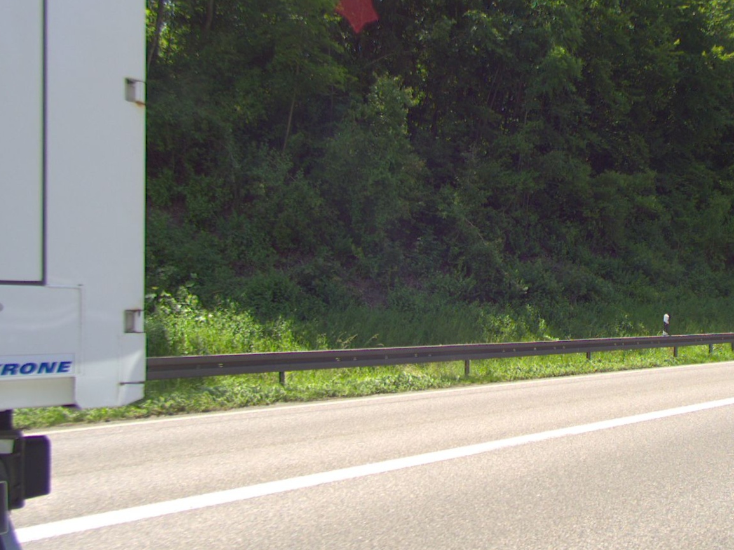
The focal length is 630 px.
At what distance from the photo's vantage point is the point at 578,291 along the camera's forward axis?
20927 millimetres

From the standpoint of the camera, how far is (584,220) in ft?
97.6

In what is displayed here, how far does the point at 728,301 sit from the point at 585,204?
7.75m

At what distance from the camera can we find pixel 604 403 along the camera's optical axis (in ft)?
30.0

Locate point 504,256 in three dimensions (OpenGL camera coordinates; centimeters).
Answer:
(534, 70, -2379)

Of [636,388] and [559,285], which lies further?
[559,285]

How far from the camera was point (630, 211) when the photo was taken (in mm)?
33306

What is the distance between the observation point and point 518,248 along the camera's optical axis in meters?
24.8

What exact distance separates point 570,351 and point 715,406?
17.6ft

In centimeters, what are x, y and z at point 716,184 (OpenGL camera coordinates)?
(2309, 581, -3910)

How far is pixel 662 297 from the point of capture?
79.5 ft

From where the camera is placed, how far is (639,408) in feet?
28.5

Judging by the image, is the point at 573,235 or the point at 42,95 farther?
the point at 573,235

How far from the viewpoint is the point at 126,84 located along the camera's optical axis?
213 centimetres

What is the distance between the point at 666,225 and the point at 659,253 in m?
4.33

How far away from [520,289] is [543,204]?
1036 centimetres

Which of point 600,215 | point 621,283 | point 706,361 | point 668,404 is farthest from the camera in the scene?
point 600,215

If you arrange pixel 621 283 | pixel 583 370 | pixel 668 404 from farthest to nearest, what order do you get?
pixel 621 283
pixel 583 370
pixel 668 404

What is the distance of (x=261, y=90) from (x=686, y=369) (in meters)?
14.4

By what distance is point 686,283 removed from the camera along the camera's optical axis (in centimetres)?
2550

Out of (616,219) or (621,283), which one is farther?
(616,219)

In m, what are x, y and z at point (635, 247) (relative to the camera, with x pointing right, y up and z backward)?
(12.56, 1.26, -28.02)

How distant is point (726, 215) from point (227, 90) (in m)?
39.3
